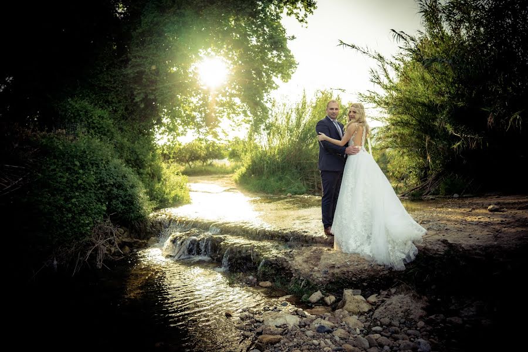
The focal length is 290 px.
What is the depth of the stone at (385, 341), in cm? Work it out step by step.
Endpoints: (377, 341), (392, 342)
Real span ≈ 15.6 cm
Apparent span = √((392 − 377)² + (342 − 341)²) = 15 px
Distance from the camera = focal length × real span ÷ apparent span = 290 × 15.6 ÷ 15 = 301.6 cm
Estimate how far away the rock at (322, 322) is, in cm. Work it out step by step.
Endpoints: (310, 326), (335, 324)
Real span ≈ 29.9 cm
Apparent span = √((335 − 310)² + (326 − 324)²) = 25 px
Distance from the camera = focal length × real span ÷ apparent span = 290 × 29.9 ÷ 25 = 346.8 cm
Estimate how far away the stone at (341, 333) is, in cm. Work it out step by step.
Endpoints: (333, 330), (348, 338)
Real span ≈ 18.5 cm
Apparent span = √((348 − 333)² + (338 − 330)²) = 17 px
Distance from the camera = focal length × real span ÷ apparent span = 290 × 18.5 ÷ 17 = 315.6 cm
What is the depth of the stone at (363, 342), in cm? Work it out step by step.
Endpoints: (354, 339), (369, 346)
Real span ≈ 17.7 cm
Apparent span = √((369 − 354)² + (346 − 339)²) = 17 px
Distance from the camera = focal length × real span ÷ apparent span = 290 × 17.7 ÷ 17 = 301.9 cm
